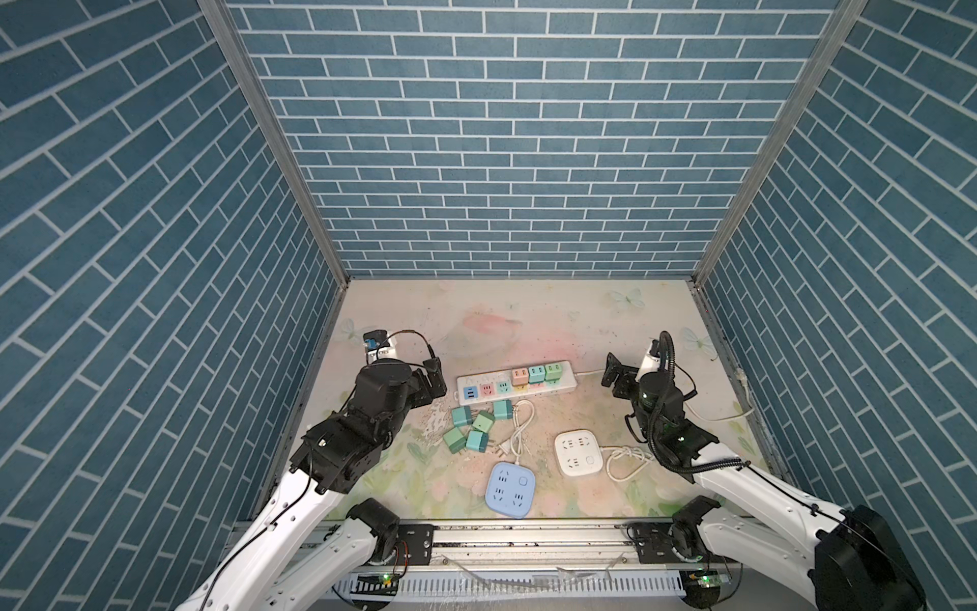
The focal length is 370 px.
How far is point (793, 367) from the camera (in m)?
0.875
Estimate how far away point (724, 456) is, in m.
0.569
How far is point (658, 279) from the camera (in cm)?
126.6
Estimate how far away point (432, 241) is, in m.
1.165
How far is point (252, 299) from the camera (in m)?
0.831
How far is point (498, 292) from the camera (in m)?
1.205
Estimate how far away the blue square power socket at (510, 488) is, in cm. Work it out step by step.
Actual size ~ 10.6 cm
Edges: (486, 483), (534, 494)
Apparent size = sqrt((534 - 486)**2 + (494 - 483)**2) = 49 px
Depth = focal length * actual size / apparent size = 370 * 10.6 / 49 = 80.0 cm
